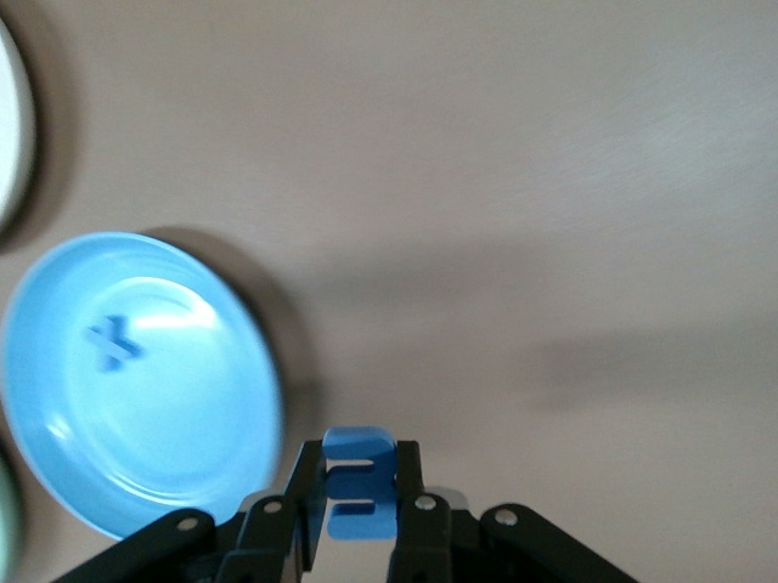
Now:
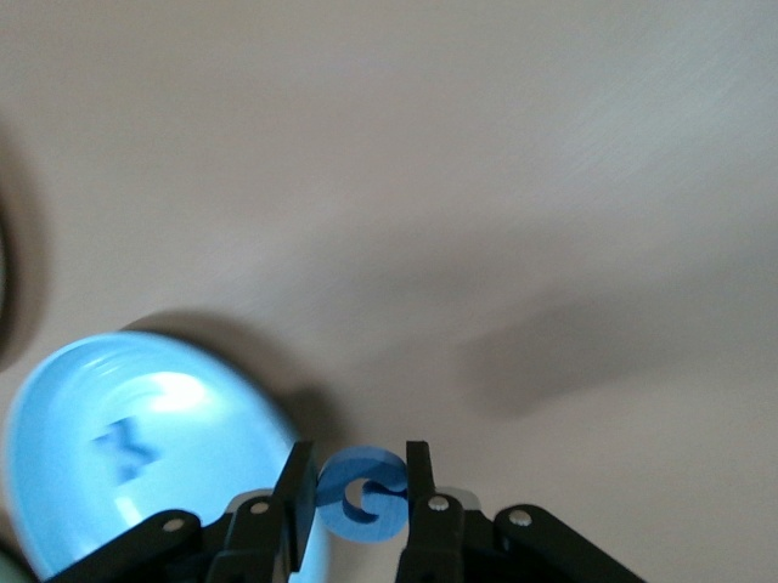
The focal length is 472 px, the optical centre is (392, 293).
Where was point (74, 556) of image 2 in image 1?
[48, 431]
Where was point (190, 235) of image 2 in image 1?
[217, 158]
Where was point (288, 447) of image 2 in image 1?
[268, 362]
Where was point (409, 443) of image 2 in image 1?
on the gripper
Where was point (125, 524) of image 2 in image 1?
[101, 412]
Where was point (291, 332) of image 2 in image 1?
[291, 260]
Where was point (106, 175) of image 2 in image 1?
[150, 89]
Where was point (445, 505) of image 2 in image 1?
on the gripper
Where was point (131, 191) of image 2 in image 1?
[171, 108]
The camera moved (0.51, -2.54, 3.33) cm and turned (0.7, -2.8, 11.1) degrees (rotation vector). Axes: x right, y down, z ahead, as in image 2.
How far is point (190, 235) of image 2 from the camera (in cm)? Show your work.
Match in image 1: (217, 158)
Lens distortion: small
With the camera's turn undone = (217, 158) rotated by (-0.7, 2.8, -11.1) degrees = (222, 200)
Parallax in y = 200 - 235 = -35 px
Pixels from centre = 200 - 293 = -93 px
Depth = (focal length × move down - pixels from centre × move ahead) / parallax = (472 × (-2.54) - (-93) × 3.33) / (-35) = (-1198.88 - (-309.69)) / (-35) = -889.19 / (-35) = 25.4 cm
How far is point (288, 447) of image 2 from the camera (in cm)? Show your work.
Match in image 1: (268, 362)
Lens distortion: small
With the camera's turn undone = (268, 362) rotated by (-0.7, 2.8, -11.1) degrees = (308, 387)
Parallax in y = 387 - 447 = -60 px
Pixels from centre = 387 - 293 = 94 px
Depth = (focal length × move down - pixels from centre × move ahead) / parallax = (472 × (-2.54) - 94 × 3.33) / (-60) = (-1198.88 - 313.02) / (-60) = -1511.9 / (-60) = 25.2 cm
